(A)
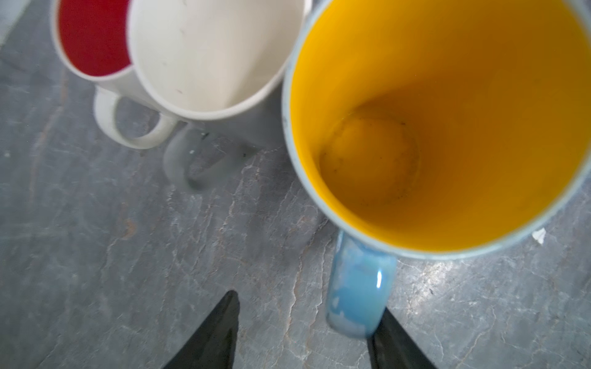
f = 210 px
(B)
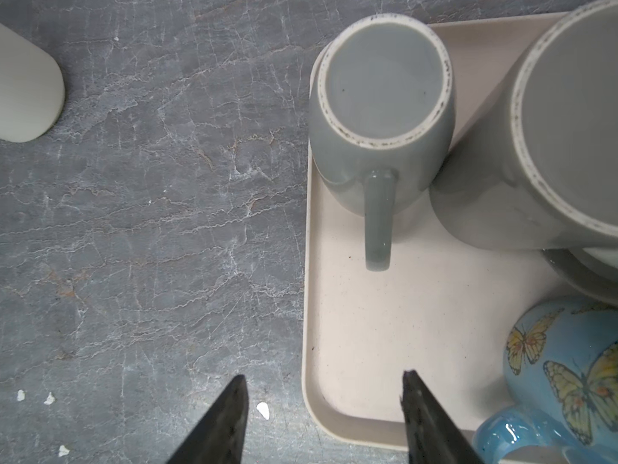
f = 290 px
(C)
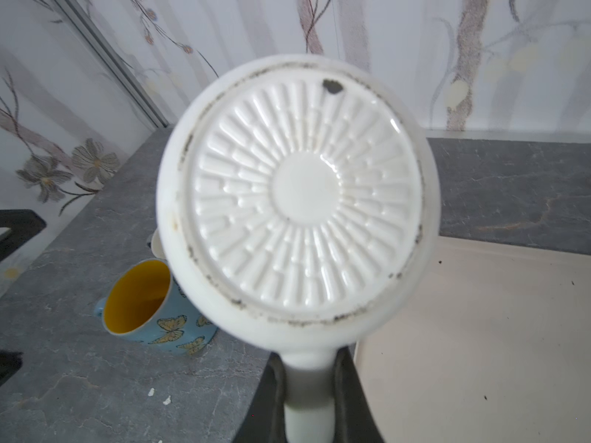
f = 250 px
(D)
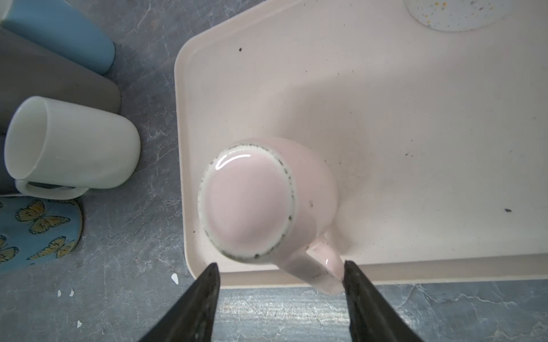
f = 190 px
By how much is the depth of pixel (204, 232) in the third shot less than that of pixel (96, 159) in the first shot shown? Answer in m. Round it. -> 0.14m
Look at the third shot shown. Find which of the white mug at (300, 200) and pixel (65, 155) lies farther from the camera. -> Pixel (65, 155)
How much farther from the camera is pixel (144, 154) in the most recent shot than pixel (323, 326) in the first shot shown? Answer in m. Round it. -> 0.09m
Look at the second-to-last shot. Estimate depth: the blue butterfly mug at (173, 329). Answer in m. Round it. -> 0.30m
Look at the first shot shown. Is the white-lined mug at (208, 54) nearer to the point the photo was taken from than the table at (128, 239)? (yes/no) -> Yes
